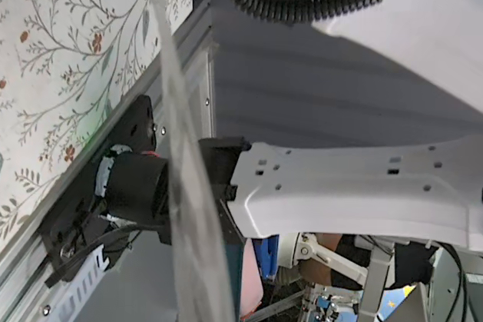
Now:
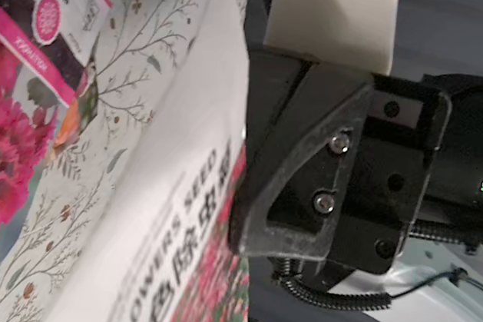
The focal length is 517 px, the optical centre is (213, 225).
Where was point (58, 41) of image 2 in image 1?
out of view
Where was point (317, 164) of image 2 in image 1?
out of view
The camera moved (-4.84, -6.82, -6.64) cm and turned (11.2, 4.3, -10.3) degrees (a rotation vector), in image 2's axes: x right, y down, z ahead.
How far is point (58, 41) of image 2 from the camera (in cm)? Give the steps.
In image 1: out of view, so can't triangulate
Depth ≈ 29.1 cm
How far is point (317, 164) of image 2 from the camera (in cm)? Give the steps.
In image 1: out of view, so can't triangulate
Depth ≈ 16.8 cm
